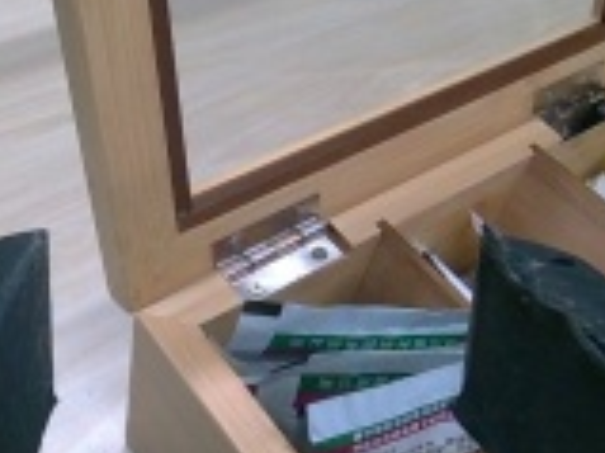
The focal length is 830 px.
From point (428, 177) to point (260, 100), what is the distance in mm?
65

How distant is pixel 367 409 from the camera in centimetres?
19.5

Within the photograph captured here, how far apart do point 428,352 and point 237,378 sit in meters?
0.049

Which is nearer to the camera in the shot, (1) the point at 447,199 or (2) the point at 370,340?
(2) the point at 370,340

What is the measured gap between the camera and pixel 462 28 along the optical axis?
0.271m

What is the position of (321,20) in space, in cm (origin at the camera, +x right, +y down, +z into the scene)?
(0.5, -5.7, 23.3)

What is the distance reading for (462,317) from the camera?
22.3cm

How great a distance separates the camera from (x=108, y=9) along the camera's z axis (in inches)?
6.88

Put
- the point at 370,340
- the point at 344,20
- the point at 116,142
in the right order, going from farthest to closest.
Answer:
the point at 344,20
the point at 370,340
the point at 116,142

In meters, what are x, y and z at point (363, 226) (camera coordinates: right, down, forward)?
(0.017, 0.000, 0.248)

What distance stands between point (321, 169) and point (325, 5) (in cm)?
4.5

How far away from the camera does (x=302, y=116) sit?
0.788 feet

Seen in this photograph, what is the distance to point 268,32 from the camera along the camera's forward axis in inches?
8.80

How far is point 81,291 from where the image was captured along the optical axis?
30.2 centimetres

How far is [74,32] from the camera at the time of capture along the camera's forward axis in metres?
0.176

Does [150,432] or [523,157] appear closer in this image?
[150,432]

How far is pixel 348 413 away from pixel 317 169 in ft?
0.250

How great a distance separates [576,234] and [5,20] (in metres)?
0.283

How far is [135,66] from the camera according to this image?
184 mm

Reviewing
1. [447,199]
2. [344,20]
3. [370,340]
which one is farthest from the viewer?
[447,199]

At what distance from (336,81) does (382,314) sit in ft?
0.236

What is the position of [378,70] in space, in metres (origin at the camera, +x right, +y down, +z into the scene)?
(0.022, -0.046, 0.253)

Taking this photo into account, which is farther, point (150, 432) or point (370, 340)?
point (150, 432)
